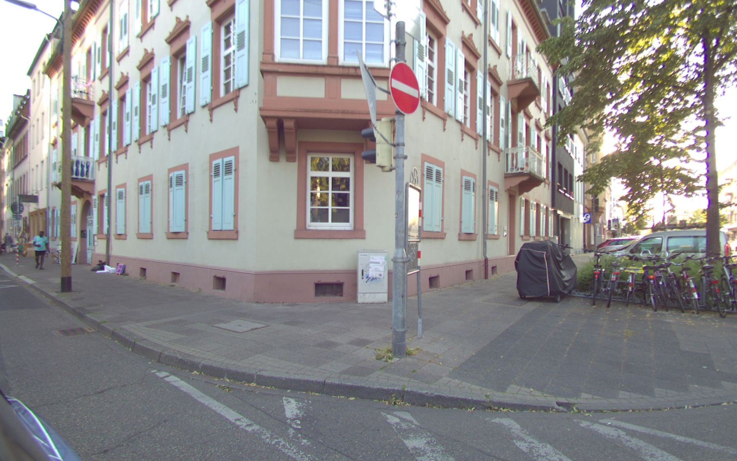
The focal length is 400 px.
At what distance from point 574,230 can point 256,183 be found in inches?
1204

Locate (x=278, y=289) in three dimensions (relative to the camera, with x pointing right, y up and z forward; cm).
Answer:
(-182, -117, 816)

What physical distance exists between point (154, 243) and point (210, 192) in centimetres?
402

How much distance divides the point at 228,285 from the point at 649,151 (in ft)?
38.3

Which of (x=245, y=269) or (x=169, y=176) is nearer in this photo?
(x=245, y=269)

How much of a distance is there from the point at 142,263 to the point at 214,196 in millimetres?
5253

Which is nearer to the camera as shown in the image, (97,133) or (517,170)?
(517,170)

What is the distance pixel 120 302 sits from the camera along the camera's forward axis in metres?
8.58

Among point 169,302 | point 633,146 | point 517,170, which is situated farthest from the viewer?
point 517,170

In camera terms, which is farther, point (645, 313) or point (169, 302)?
point (169, 302)

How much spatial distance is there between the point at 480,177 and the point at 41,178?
30.4m

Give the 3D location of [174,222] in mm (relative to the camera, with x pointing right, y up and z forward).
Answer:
(-5290, 202, 10910)

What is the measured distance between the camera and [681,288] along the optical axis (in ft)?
26.7

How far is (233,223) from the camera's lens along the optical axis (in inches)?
348

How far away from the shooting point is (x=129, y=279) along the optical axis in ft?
42.6

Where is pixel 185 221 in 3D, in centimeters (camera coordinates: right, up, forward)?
(-486, 24, 1065)

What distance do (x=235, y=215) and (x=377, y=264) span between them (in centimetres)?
333

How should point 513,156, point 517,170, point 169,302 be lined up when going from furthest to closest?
point 513,156 > point 517,170 > point 169,302

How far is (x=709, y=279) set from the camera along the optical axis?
764cm

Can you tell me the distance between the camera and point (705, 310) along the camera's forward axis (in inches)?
300

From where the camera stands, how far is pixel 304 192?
8294mm

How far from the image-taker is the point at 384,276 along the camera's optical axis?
7.97 m

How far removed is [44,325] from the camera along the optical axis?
6906 mm
